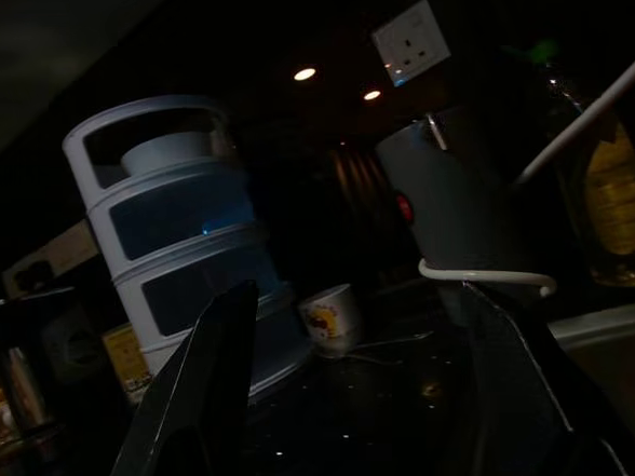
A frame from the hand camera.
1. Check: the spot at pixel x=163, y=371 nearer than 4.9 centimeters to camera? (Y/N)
N.
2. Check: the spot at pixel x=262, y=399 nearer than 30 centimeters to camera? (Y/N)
N.
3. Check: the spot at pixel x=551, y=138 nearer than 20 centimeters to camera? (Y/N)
N.
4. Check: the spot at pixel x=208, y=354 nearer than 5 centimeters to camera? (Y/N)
N.
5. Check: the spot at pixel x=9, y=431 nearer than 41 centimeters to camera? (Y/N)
N.
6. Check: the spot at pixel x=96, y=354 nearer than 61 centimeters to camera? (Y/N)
N.
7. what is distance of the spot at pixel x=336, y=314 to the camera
60.4 centimeters.
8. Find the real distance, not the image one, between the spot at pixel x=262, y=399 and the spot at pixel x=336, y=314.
14.6 centimeters.
